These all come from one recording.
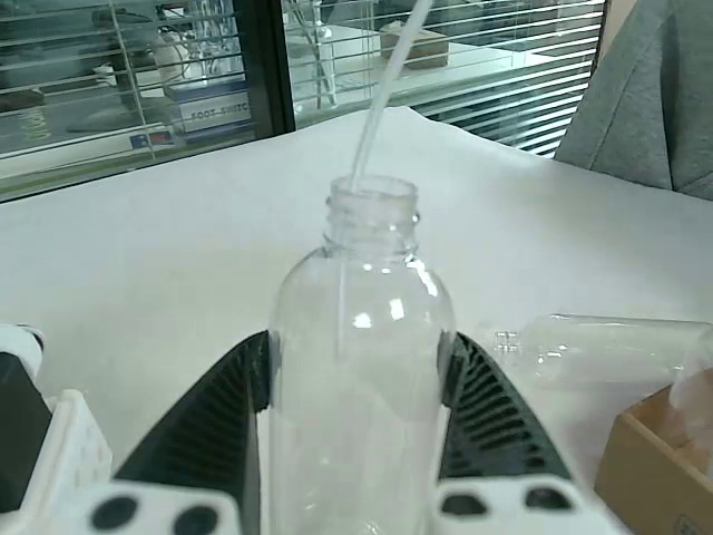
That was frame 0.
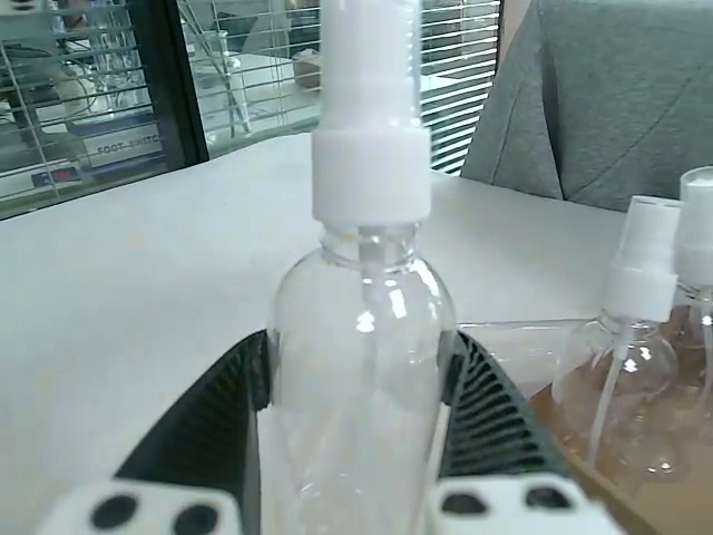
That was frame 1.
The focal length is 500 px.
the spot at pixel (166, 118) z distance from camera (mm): 767
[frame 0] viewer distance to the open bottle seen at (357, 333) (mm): 118
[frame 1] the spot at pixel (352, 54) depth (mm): 88
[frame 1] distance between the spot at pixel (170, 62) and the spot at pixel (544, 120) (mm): 533
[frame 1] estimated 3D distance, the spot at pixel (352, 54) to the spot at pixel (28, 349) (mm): 366
